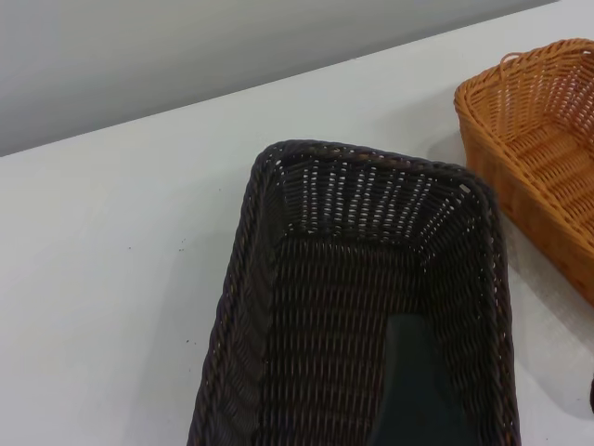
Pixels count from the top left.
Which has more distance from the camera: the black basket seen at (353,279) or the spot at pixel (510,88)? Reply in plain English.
Comparing the spot at pixel (510,88) with the black basket seen at (353,279), the object at greater depth is the spot at pixel (510,88).

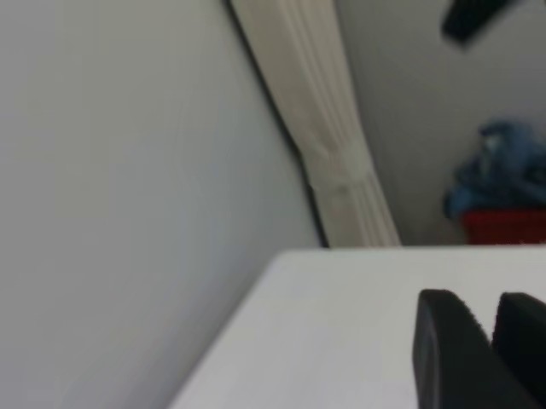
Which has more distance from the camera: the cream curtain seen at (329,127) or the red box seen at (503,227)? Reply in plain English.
Comparing the red box seen at (503,227) with the cream curtain seen at (329,127), the object at greater depth is the red box.

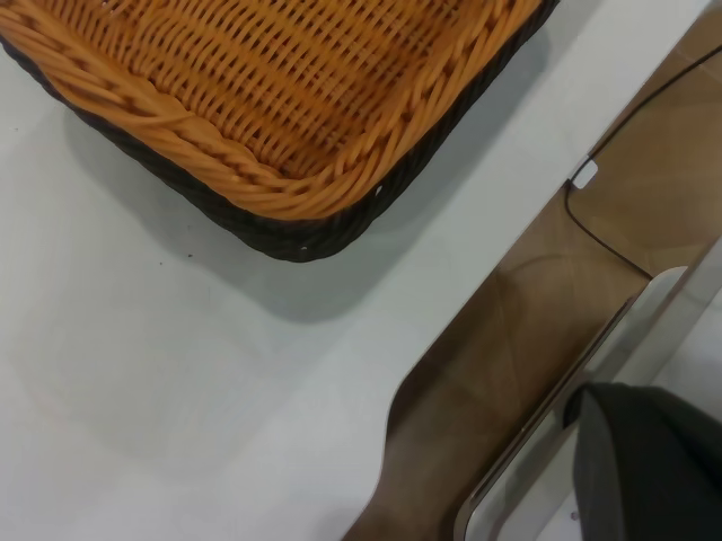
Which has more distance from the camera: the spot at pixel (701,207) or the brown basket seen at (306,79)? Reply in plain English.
Comparing the brown basket seen at (306,79) with the spot at pixel (701,207), the object at greater depth is the spot at pixel (701,207).

